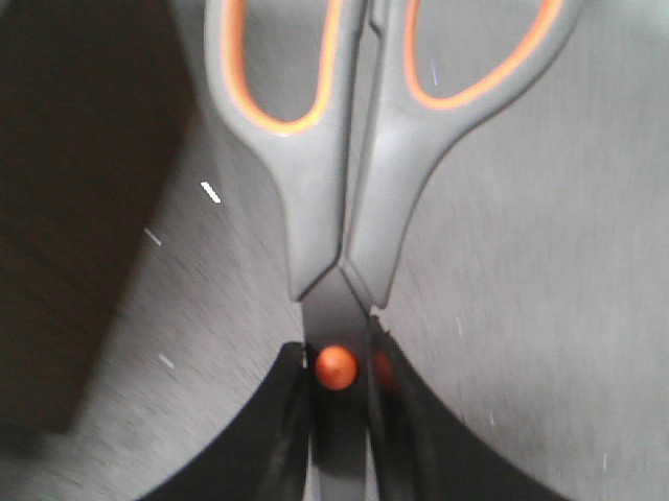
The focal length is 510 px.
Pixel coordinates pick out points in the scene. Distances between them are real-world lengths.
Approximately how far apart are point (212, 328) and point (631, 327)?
0.31 metres

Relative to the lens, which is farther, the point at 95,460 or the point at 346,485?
the point at 95,460

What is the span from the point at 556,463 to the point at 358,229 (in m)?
0.32

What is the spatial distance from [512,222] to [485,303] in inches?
3.11

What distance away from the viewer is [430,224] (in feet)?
1.38

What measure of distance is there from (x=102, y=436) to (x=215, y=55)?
0.31 m

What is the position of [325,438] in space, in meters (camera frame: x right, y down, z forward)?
(-0.001, 0.043, 0.110)

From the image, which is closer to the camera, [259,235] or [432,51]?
[259,235]

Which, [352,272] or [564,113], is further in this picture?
[564,113]

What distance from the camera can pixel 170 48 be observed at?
32.9cm

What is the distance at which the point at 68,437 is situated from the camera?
32.5cm

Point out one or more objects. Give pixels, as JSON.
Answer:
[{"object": "scissors", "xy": [350, 157]}]

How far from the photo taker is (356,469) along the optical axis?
0.371 feet

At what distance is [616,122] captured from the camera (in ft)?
1.59

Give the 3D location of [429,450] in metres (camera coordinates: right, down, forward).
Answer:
(0.013, 0.029, 0.071)

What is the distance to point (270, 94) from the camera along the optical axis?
1.530 feet

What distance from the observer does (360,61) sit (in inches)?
19.31

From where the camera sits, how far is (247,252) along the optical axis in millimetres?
394
